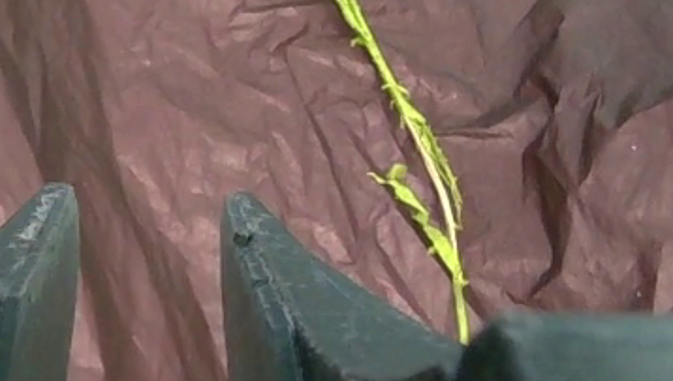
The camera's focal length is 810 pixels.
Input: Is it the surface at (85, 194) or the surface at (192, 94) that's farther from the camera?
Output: The surface at (192, 94)
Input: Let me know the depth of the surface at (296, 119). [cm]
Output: Approximately 44.2 centimetres
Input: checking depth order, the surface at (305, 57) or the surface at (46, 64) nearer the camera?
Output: The surface at (46, 64)
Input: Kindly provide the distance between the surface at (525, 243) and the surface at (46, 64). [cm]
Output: Approximately 26.0 centimetres
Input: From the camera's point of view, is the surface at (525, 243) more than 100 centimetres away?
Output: Nope
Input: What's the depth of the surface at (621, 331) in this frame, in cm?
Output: Approximately 3.8 centimetres
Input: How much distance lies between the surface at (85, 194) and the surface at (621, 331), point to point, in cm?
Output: Approximately 33.7 centimetres
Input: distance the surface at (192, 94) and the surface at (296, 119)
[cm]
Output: Approximately 5.8 centimetres
